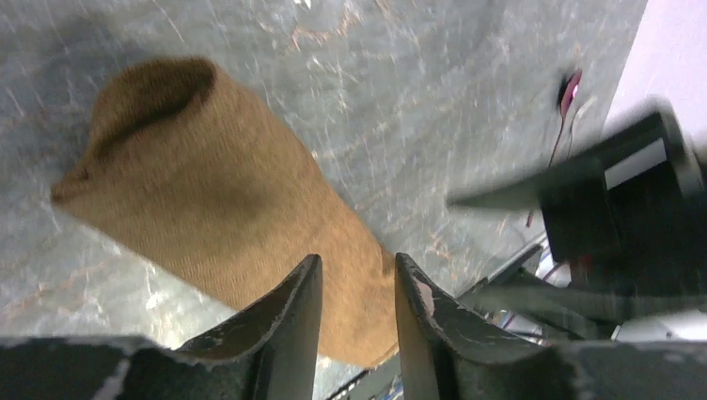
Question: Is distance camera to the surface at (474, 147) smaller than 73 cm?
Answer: yes

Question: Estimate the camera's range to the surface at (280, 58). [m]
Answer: The camera is 0.186 m from the surface at (280, 58).

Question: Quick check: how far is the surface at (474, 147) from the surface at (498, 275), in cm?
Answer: Roughly 25.0 cm in a straight line.

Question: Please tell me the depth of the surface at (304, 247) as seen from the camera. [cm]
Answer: Somewhere near 19.3 cm.

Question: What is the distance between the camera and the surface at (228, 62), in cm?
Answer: I'd estimate 16.9 cm.

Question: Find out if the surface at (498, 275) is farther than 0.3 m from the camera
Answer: yes

